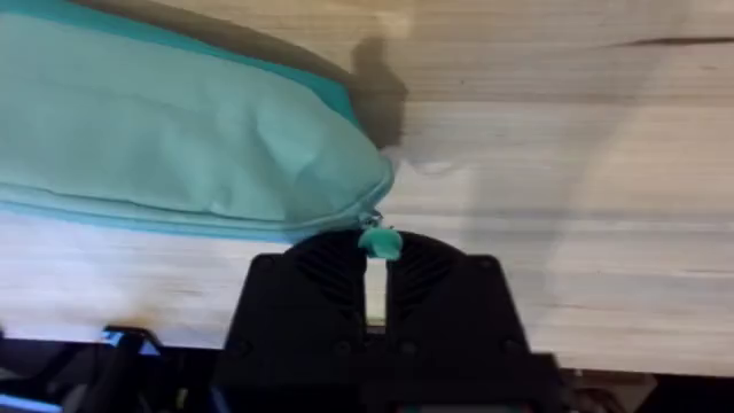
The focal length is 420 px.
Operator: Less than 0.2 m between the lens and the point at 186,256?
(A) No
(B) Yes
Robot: A
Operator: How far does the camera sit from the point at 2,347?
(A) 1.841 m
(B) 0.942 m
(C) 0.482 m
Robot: B
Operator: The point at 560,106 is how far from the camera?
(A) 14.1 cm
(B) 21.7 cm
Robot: B
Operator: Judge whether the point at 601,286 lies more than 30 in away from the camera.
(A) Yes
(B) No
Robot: B
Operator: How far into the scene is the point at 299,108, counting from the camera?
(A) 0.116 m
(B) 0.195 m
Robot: B
